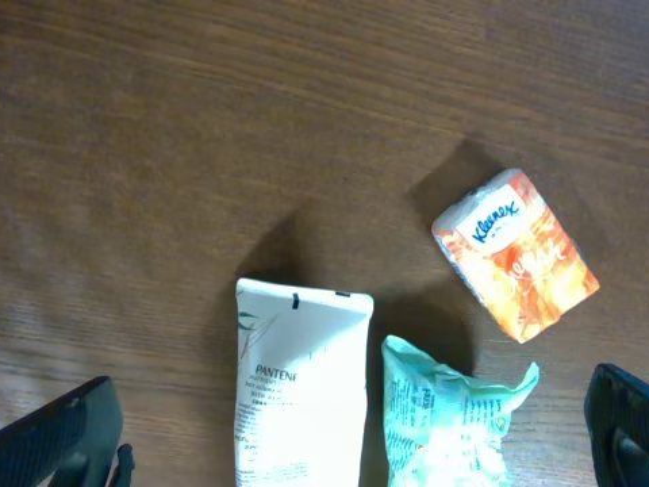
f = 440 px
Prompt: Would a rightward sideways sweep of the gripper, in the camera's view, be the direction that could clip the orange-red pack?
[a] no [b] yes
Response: b

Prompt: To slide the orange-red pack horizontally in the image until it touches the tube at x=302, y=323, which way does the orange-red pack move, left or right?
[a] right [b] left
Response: b

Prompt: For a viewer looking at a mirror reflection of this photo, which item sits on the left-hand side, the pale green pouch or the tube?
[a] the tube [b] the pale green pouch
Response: b

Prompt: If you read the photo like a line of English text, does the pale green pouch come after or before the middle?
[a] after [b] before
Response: a

